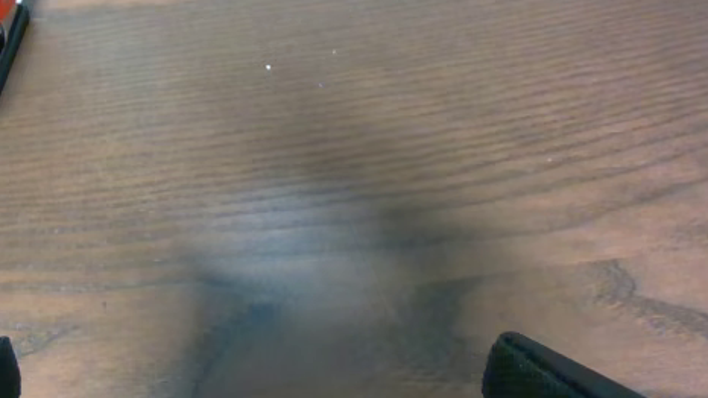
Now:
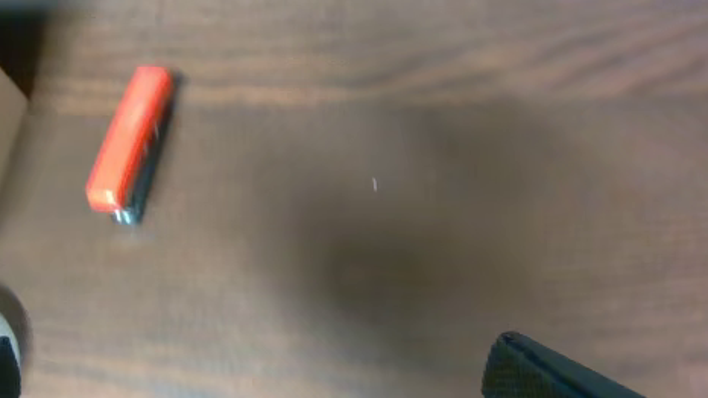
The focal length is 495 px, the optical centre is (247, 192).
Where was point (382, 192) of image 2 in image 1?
[276, 75]
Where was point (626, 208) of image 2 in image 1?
[546, 63]
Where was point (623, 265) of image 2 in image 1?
[553, 116]
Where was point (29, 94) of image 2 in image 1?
out of view
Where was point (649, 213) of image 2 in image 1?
[569, 64]
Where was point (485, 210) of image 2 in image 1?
[395, 79]
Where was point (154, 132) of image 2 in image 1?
[2, 36]
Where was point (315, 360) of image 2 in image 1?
[207, 262]
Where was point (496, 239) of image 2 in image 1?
[411, 106]
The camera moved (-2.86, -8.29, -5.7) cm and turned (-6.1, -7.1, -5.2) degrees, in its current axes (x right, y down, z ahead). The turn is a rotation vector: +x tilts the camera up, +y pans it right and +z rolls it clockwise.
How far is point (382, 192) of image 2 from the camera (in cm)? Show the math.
Match in image 1: (276, 75)
Lens distortion: small
Corrected for the turn = (276, 75) rotated by (6.1, 7.1, 5.2) degrees = (354, 21)
Parallax in y = 21 - 192 = -171 px
Pixels from centre = 21 - 192 = -171 px
Depth = (focal length * move down - pixels from centre * move ahead) / parallax = (495 * (-8.29) - (-171) * (-5.7)) / (-171) = (-4103.55 - 974.7) / (-171) = -5078.25 / (-171) = 29.7 cm
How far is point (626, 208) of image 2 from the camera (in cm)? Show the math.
Match in image 1: (546, 63)
Lens distortion: small
Corrected for the turn = (546, 63) rotated by (6.1, 7.1, 5.2) degrees = (664, 25)
Parallax in y = 25 - 208 = -183 px
Pixels from centre = 25 - 192 = -167 px
Depth = (focal length * move down - pixels from centre * move ahead) / parallax = (495 * (-8.29) - (-167) * (-5.7)) / (-183) = (-4103.55 - 951.9) / (-183) = -5055.45 / (-183) = 27.6 cm
